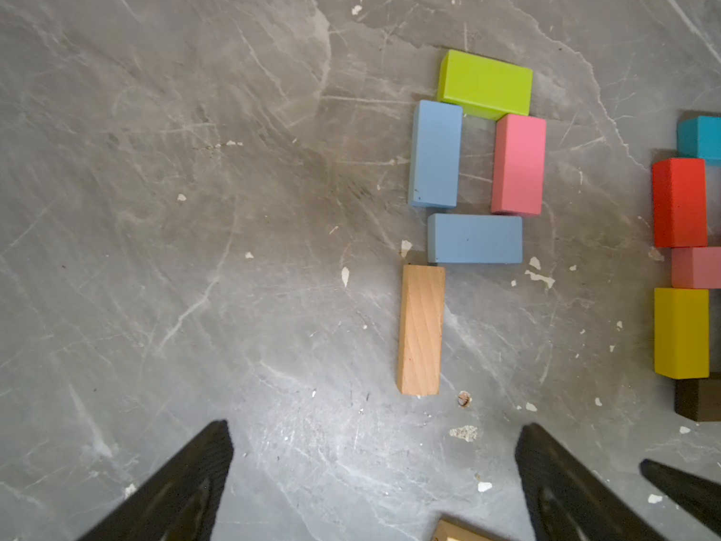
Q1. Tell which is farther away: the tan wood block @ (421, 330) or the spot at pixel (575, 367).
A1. The spot at pixel (575, 367) is farther.

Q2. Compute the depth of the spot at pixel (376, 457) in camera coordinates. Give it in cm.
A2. It's about 21.2 centimetres away.

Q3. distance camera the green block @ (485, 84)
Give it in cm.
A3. Roughly 20.2 centimetres from the viewpoint.

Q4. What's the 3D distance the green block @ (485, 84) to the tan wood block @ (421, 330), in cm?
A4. Somewhere around 15.4 centimetres.

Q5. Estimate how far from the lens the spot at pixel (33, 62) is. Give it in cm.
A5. 18.1 centimetres from the camera.

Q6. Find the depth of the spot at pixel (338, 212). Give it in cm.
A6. The depth is 20.6 centimetres.

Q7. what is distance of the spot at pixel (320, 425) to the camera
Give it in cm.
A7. Close to 20.7 centimetres.

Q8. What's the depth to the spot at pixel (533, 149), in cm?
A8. The spot at pixel (533, 149) sits about 20.7 centimetres away.

